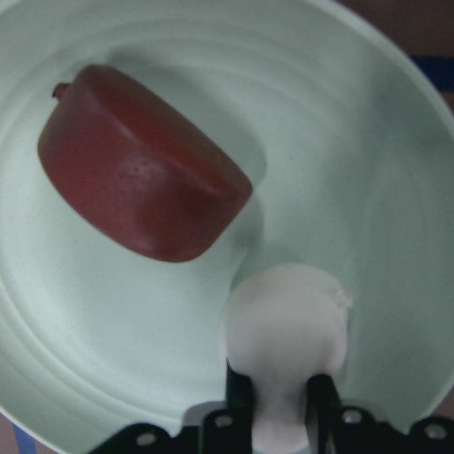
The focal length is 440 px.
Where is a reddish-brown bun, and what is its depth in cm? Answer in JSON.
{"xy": [140, 181], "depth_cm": 11.6}
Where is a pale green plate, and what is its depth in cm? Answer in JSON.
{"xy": [409, 188], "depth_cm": 13.9}
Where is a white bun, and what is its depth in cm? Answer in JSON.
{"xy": [285, 331], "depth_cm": 13.9}
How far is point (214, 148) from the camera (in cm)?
13.4
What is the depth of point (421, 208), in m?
0.139
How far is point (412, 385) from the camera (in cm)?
16.1
